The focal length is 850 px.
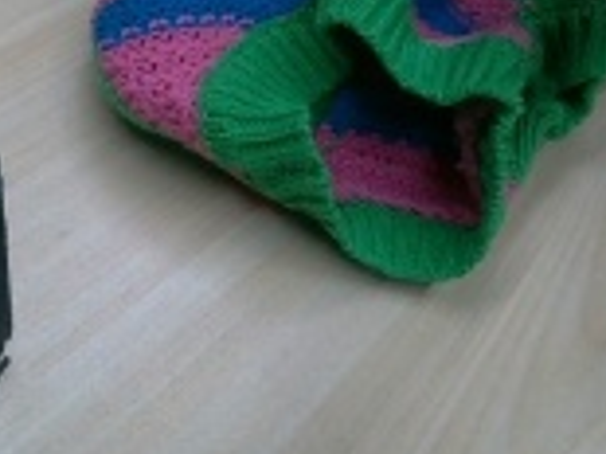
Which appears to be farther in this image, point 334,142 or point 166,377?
point 334,142

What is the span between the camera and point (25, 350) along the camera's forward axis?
0.164 metres

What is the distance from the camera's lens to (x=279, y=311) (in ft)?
0.609

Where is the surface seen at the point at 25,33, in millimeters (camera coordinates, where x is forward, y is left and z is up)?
(216, 73, 51)

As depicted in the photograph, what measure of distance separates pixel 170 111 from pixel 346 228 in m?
0.047

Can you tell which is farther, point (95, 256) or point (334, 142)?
point (334, 142)

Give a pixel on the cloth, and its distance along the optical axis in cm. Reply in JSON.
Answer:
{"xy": [299, 17], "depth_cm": 19.5}

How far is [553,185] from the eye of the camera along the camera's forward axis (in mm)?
234

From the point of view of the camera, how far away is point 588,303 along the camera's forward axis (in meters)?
0.211

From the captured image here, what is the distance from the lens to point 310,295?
19.0 cm

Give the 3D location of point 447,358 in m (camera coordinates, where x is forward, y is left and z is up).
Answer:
(0.190, -0.031, -0.028)

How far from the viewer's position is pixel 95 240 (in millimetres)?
183

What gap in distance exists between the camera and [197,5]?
19.3 cm

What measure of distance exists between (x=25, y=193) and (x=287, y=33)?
0.070m

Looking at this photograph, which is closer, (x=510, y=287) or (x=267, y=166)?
(x=267, y=166)

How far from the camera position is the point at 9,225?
18.0 centimetres

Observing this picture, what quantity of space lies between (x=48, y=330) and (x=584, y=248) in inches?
5.27

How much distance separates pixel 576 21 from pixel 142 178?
4.50 inches
